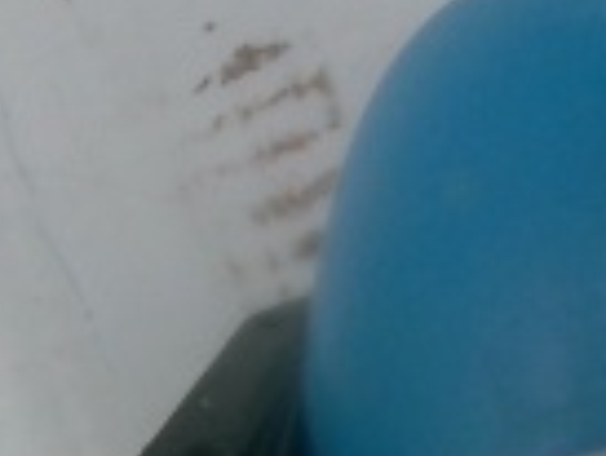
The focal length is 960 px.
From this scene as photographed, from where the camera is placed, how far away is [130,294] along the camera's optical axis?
250mm

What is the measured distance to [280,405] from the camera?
88mm

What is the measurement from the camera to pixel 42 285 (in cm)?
25.6

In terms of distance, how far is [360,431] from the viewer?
0.080 m

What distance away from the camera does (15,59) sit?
25.1 cm

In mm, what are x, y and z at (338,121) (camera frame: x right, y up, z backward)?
(10, 25, -233)

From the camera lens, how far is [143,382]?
25.2 centimetres

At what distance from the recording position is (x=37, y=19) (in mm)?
249

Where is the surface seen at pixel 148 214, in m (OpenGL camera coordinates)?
(-0.036, 0.003, -0.247)

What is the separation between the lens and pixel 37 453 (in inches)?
10.26

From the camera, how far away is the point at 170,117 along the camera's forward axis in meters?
0.243

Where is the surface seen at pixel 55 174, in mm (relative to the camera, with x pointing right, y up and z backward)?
(-57, 12, -252)
